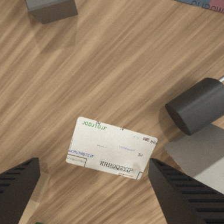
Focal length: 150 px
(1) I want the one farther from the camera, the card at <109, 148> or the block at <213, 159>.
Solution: card
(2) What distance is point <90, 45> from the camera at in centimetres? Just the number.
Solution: 12.5
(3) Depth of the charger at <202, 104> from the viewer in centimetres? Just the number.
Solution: 12.4
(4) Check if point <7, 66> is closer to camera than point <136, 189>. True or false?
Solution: True
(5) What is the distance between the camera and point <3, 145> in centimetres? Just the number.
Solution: 13.9
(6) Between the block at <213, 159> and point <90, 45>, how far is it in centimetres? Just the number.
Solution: 13.3
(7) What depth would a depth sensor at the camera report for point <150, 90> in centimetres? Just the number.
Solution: 14.3
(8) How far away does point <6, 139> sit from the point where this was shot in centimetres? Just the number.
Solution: 13.8
